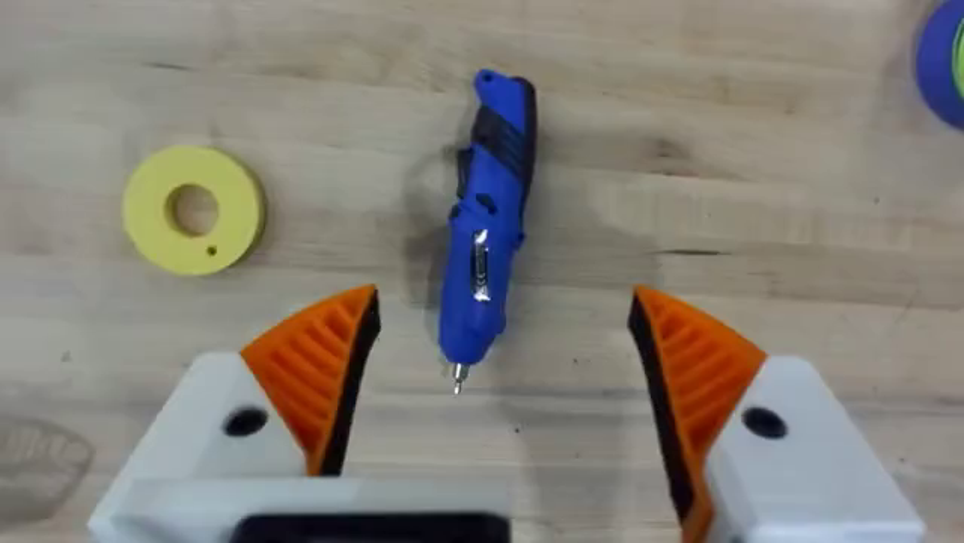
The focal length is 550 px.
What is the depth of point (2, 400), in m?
0.397
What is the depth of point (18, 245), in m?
0.386
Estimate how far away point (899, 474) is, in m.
0.486
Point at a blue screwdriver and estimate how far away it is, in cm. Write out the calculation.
Location: (497, 159)
Opposite edges: (464, 380), (508, 77)
Size in the image = sqrt((508 - 464)^2 + (380 - 77)^2) = 306 px
True size: about 22.5 cm
Depth = focal length * true size / size in the image = 550 * 22.5 / 306 = 40.4 cm
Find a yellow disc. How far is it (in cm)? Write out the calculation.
Location: (186, 254)
Opposite edges: (124, 211), (262, 211)
Size in the image = 262 - 124 = 138 px
True size: about 9.2 cm
Depth = focal length * true size / size in the image = 550 * 9.2 / 138 = 36.7 cm
